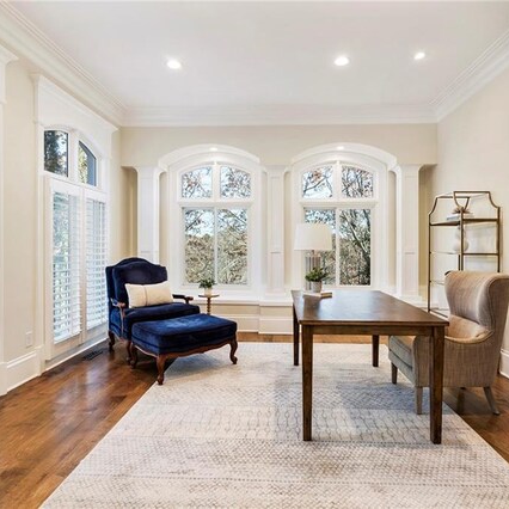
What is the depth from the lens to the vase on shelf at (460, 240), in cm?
421.9
